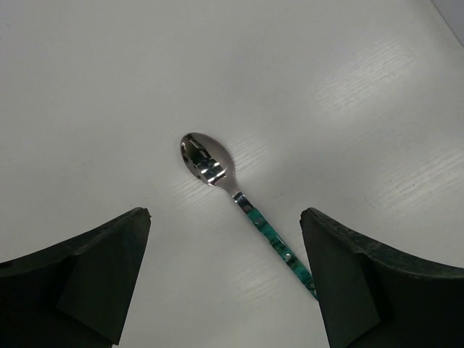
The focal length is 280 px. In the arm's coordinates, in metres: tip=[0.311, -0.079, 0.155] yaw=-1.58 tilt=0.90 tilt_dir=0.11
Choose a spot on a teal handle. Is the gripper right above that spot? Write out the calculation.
Teal handle: pixel (254, 214)
Going straight down, the gripper lands at: (249, 193)
Error right in the image: about 0.005 m
Error up in the image: about -0.020 m
Image right, in the arm's axes = (cos(yaw), sin(yaw)) = (cos(-1.58), sin(-1.58)) = (-0.009, -1.000)
Image up, in the arm's axes = (-sin(yaw), cos(yaw)) = (1.000, -0.009)
Move = error right * image right + error up * image up = 0.005 * (-0.009, -1.000) + (-0.020) * (1.000, -0.009) = (-0.020, -0.005) m
Target = tip + move = (0.311, -0.079) + (-0.020, -0.005) = (0.291, -0.084) m
Length of the move = sqrt((-0.020)^2 + (-0.005)^2) = 0.021 m
Lined up (within 0.02 m)? 0.021 >= 0.02, so no
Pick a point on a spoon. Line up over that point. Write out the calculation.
Spoon: pixel (206, 159)
Going straight down, the gripper lands at: (249, 193)
Error right in the image: about -0.037 m
Error up in the image: about 0.034 m
Image right, in the arm's axes = (cos(yaw), sin(yaw)) = (cos(-1.58), sin(-1.58)) = (-0.009, -1.000)
Image up, in the arm's axes = (-sin(yaw), cos(yaw)) = (1.000, -0.009)
Move = error right * image right + error up * image up = -0.037 * (-0.009, -1.000) + 0.034 * (1.000, -0.009) = (0.034, 0.037) m
Target = tip + move = (0.311, -0.079) + (0.034, 0.037) = (0.345, -0.042) m
Length of the move = sqrt(0.034^2 + 0.037^2) = 0.050 m
Lined up before the move (within 0.02 m)? 0.050 >= 0.02, so no
